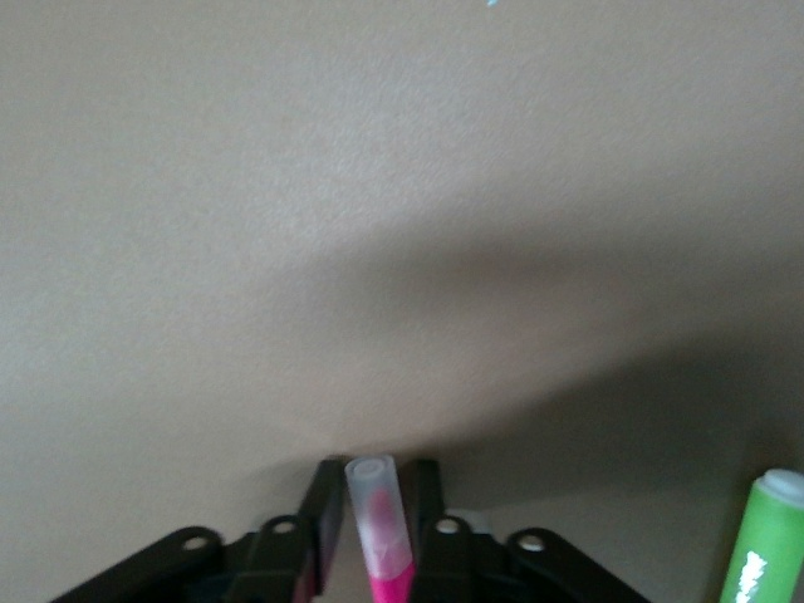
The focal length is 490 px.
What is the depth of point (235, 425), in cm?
15.8
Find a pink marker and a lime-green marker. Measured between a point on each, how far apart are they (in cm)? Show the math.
Pink marker: pixel (380, 529), depth ~ 15.1 cm
Lime-green marker: pixel (760, 542), depth ~ 14.0 cm
Difference in the image plane ~ 11.0 cm
Depth difference = 15.1 - 14.0 = 1.1 cm
Straight-line distance = sqrt(difference in the image plane**2 + depth difference**2) = sqrt(11.0**2 + 1.1**2) = 11.1 cm
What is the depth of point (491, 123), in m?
0.13
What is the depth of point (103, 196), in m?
0.14
